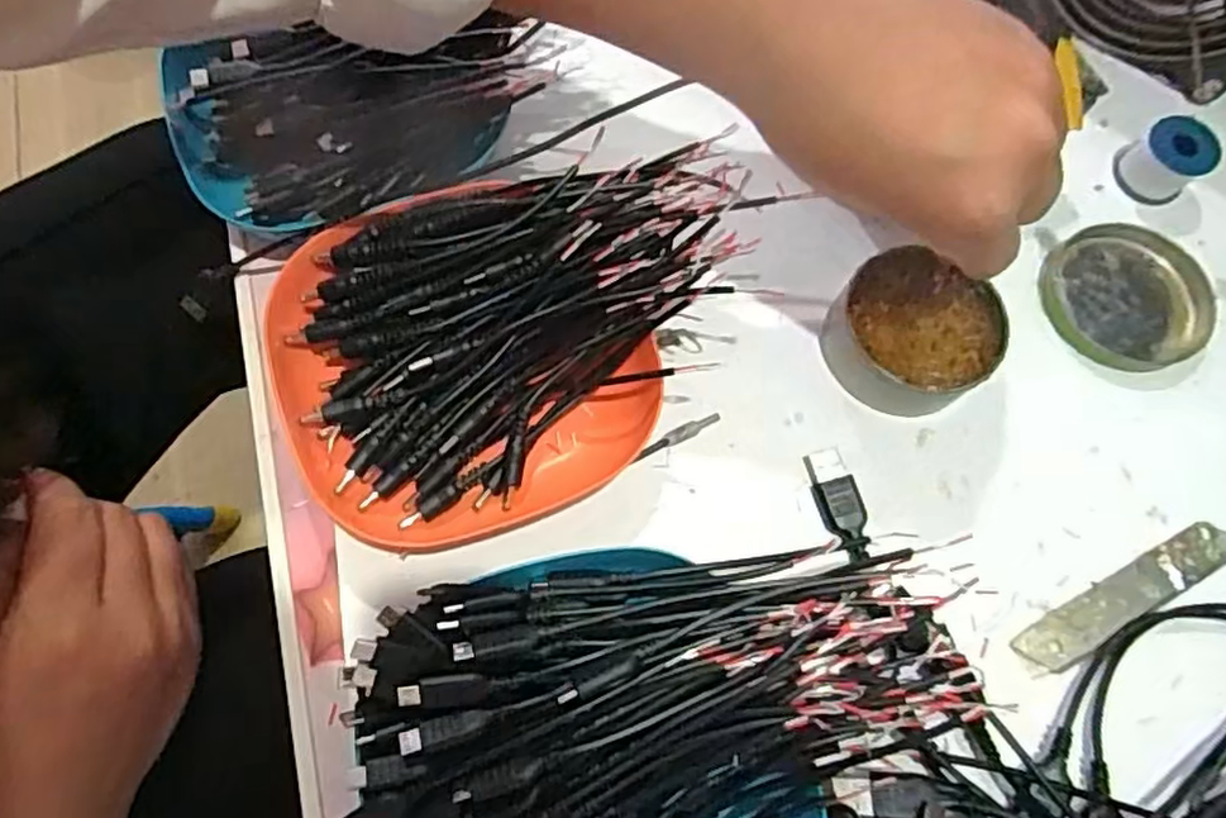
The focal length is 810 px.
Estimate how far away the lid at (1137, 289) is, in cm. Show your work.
Endpoints: (1040, 299), (1216, 299)
True span: about 7.7 cm
Span in the image = 1216 - 1040 = 176 px
Depth = focal length * true span / span in the image = 810 * 7.7 / 176 = 35.4 cm
